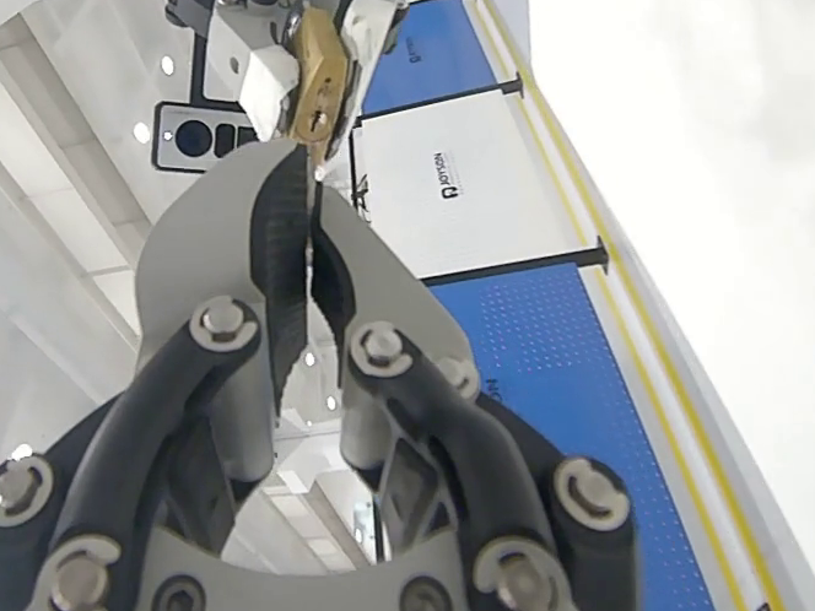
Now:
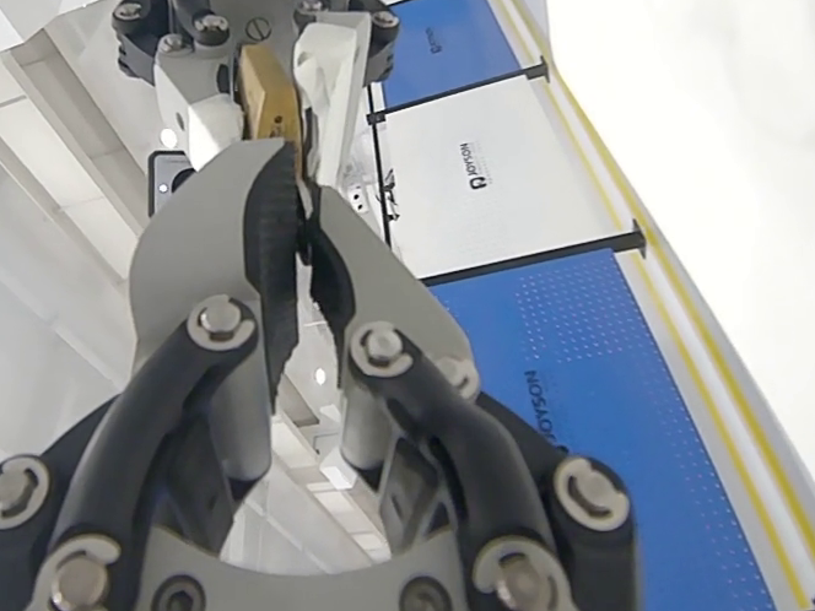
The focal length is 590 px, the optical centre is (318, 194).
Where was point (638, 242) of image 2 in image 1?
[601, 258]
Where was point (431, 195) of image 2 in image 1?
[403, 203]
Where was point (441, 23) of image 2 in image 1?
[421, 34]
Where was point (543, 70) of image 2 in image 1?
[518, 86]
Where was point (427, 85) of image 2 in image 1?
[405, 94]
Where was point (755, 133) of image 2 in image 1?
[714, 143]
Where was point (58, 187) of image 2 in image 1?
[25, 175]
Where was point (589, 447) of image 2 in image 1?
hidden
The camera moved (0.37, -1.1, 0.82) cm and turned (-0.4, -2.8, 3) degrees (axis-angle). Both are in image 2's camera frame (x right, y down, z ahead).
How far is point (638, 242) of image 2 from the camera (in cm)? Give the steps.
Same point in image 1: (601, 258)
Lens distortion: small
Corrected for the turn = (601, 258) rotated by (0.4, 2.8, -3) degrees = (640, 239)
Shift in y = 239 - 242 = -3 px, too small to triangulate
Depth by eye ≈ 248.6 cm
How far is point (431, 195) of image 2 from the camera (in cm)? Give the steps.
Same point in image 1: (403, 203)
Lens distortion: small
Corrected for the turn = (403, 203) rotated by (0.4, 2.8, -3) degrees = (433, 194)
Shift in x = 433 - 431 = 2 px, too small to triangulate
Depth by eye ≈ 312.7 cm
